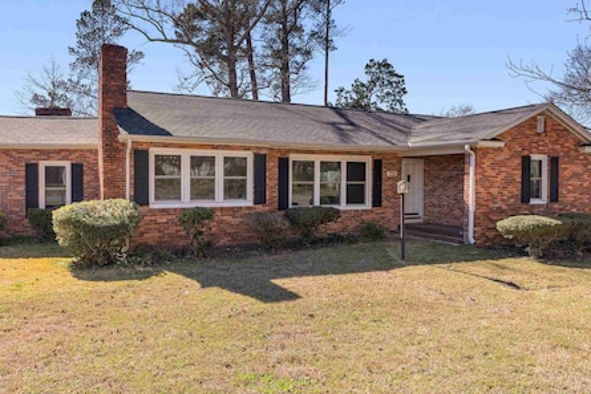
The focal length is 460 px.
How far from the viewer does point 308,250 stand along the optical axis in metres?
11.2

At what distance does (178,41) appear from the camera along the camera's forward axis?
77.9 ft

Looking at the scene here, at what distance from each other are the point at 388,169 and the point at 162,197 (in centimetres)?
636

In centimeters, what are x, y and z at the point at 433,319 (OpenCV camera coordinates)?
(180, 159, 616)

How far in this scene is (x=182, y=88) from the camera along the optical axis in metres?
24.9

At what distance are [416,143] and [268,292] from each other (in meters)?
7.42

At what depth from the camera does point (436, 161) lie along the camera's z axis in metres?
14.4

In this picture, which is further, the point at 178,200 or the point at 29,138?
the point at 29,138

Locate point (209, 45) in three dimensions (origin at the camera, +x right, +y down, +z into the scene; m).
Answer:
(-4.58, -8.03, 23.90)

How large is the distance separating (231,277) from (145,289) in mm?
1538

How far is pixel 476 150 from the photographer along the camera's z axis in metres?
11.7

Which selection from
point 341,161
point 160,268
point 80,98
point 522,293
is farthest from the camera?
point 80,98

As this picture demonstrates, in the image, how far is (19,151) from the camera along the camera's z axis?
12711mm

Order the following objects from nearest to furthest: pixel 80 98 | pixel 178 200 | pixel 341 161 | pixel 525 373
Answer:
pixel 525 373
pixel 178 200
pixel 341 161
pixel 80 98

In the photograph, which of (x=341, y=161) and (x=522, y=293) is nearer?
(x=522, y=293)

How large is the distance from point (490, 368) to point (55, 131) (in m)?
13.8

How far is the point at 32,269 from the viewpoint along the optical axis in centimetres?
899

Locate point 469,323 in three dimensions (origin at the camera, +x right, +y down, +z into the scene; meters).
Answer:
(2.21, 1.60, 6.02)

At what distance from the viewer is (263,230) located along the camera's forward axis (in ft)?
35.8

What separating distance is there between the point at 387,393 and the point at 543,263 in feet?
25.4

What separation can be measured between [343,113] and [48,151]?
31.0 ft

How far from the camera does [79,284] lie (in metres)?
7.74

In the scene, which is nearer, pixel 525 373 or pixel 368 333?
pixel 525 373
